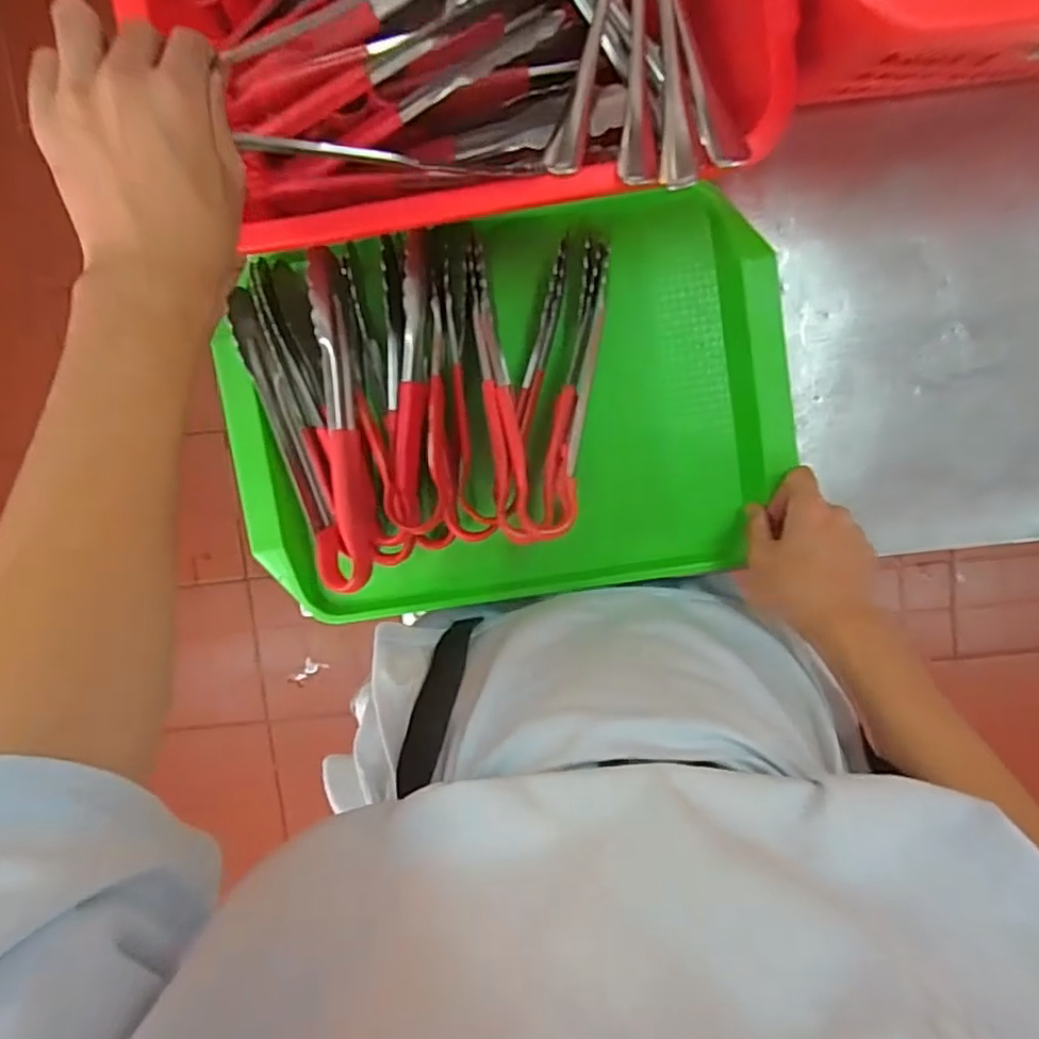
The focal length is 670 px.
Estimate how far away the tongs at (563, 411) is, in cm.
48.1
